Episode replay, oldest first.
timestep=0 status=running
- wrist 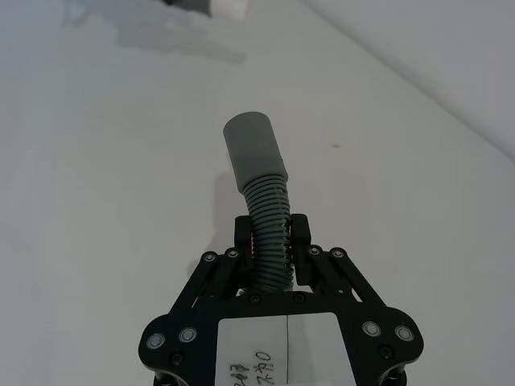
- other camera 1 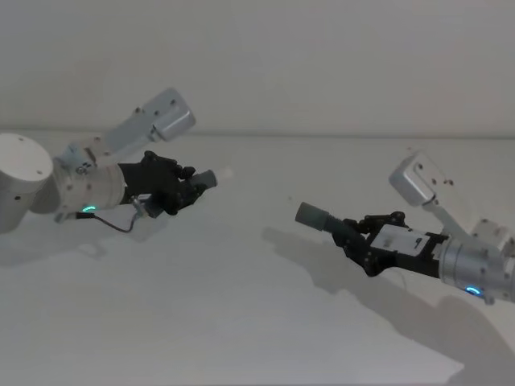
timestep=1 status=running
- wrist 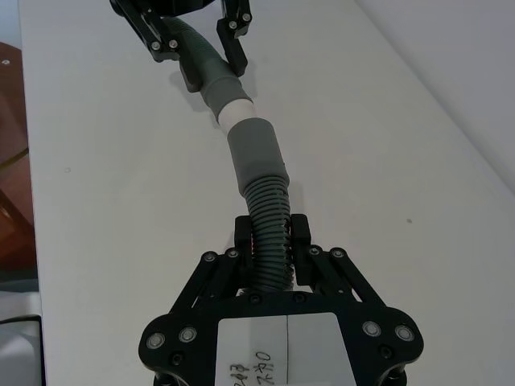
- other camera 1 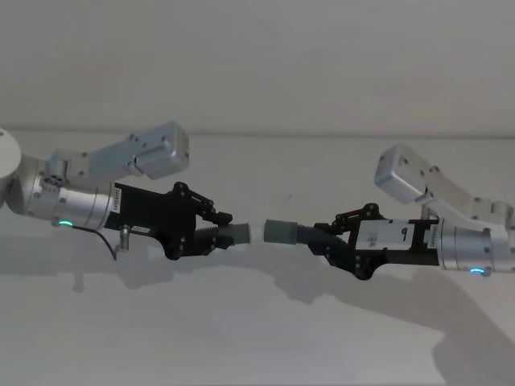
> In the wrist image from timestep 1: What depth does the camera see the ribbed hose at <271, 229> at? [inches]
About 6.2 inches from the camera.
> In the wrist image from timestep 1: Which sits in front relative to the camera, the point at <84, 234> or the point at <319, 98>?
The closer one is the point at <84, 234>.
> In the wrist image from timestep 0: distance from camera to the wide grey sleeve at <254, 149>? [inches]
It's about 6.6 inches away.
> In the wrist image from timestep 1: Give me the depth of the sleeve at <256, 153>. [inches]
The sleeve at <256, 153> sits about 6.7 inches away.
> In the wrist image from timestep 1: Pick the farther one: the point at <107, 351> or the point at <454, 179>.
The more distant is the point at <454, 179>.
